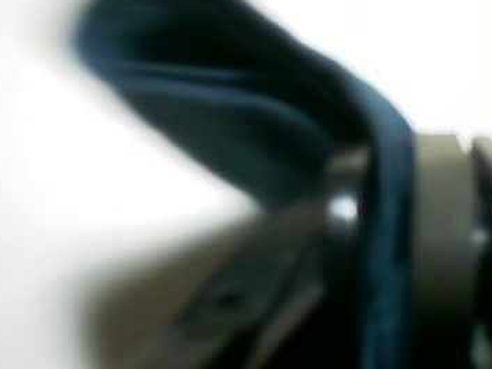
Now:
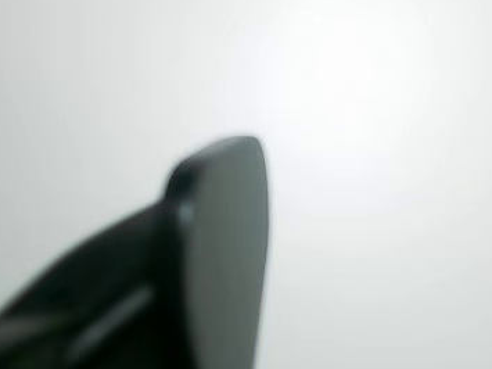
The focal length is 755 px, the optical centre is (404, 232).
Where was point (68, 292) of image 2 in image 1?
on the gripper
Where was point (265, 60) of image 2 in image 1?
out of view
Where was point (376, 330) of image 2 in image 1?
[43, 355]
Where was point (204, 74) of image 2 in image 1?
out of view
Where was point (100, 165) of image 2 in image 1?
out of view
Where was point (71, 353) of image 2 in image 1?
on the gripper
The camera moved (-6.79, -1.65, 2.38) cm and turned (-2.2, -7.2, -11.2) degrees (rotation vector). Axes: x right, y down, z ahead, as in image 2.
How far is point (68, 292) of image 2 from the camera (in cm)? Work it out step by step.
Same point in image 1: it moves with the camera, so can't triangulate
Depth ≈ 8.0 cm
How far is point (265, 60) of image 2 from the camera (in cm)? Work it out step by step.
Same point in image 1: out of view, so can't triangulate
Depth ≈ 20.4 cm
